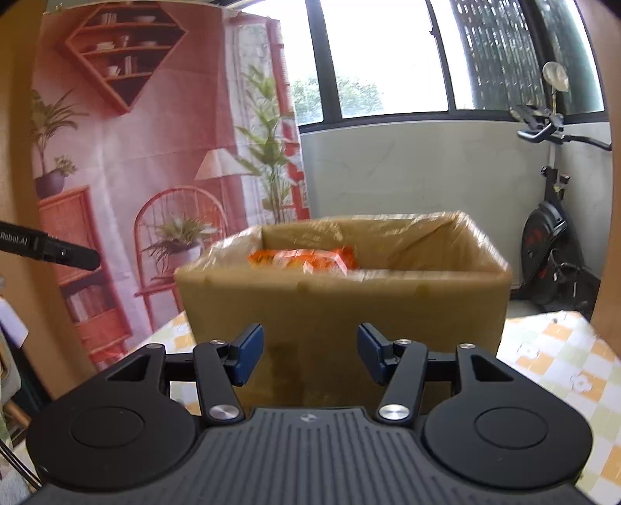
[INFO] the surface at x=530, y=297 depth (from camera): 46.3 inches
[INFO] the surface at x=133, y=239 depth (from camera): 36.1 inches
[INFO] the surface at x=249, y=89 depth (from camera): 45.6 inches
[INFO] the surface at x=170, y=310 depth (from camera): 41.4 inches
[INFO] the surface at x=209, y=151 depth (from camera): 42.6 inches
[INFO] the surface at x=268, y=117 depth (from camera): 49.7 inches
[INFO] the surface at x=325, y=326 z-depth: 8.4 inches
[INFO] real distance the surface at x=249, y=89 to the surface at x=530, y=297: 67.9 inches
